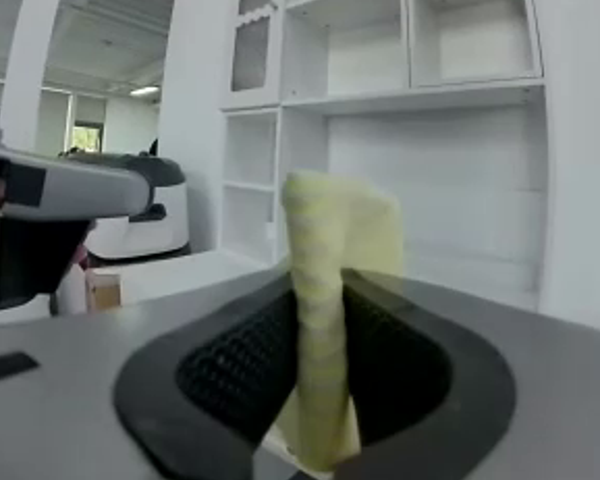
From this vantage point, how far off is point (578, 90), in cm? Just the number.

43.4

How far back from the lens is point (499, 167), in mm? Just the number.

746

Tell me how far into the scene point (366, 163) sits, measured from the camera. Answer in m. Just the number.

1.005

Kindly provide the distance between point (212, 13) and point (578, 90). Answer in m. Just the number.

1.740

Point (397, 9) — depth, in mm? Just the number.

725

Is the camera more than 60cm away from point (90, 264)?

yes

